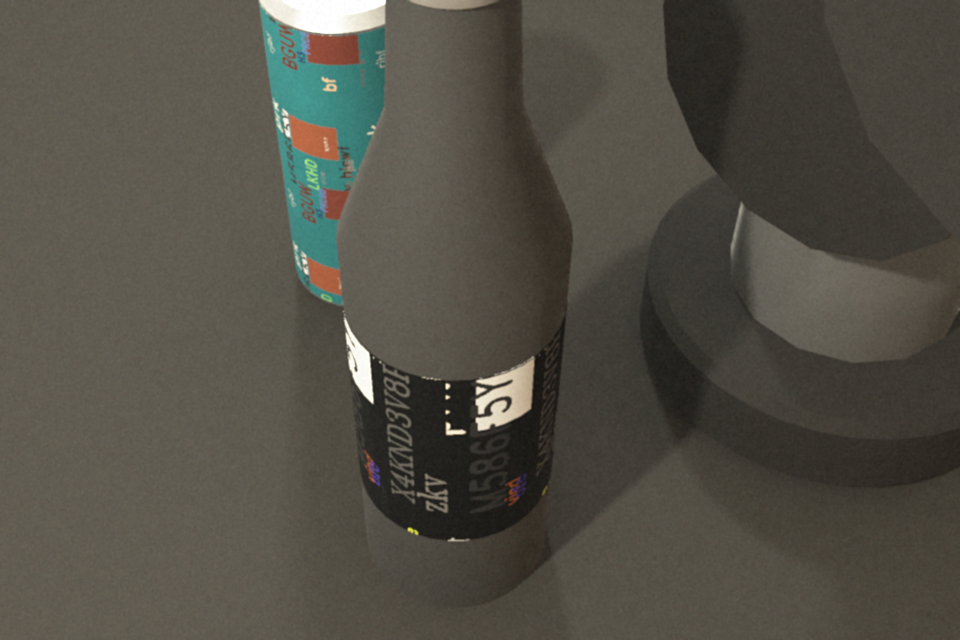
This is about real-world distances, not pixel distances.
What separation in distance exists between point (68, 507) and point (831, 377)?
262mm

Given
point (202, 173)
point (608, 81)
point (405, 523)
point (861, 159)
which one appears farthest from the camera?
point (608, 81)

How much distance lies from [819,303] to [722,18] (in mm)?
108

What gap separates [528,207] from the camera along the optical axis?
0.29 m

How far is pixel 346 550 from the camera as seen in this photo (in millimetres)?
412

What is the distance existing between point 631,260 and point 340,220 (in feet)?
0.70

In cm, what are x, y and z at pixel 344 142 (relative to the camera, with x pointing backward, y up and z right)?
(-41.8, 6.0, -4.6)

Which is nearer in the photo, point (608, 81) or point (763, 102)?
point (763, 102)

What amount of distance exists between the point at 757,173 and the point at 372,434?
138 millimetres

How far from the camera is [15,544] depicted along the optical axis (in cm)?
41.2

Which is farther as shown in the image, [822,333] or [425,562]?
[822,333]

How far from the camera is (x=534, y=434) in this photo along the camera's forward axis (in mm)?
345

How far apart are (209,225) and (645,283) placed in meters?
0.18

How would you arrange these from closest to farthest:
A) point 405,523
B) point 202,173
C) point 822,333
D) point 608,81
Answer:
point 405,523
point 822,333
point 202,173
point 608,81

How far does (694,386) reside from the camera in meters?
0.43

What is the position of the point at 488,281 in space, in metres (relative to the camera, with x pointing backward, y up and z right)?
(-0.292, 0.009, 0.002)

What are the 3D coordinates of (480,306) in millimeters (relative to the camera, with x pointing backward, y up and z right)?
(-295, 3, 0)

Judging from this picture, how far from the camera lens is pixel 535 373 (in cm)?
32.4

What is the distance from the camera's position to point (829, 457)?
416 millimetres

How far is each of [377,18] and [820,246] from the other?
153 millimetres

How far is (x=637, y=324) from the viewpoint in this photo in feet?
1.58

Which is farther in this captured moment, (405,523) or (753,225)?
(753,225)

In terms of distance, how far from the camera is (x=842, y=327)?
0.41m
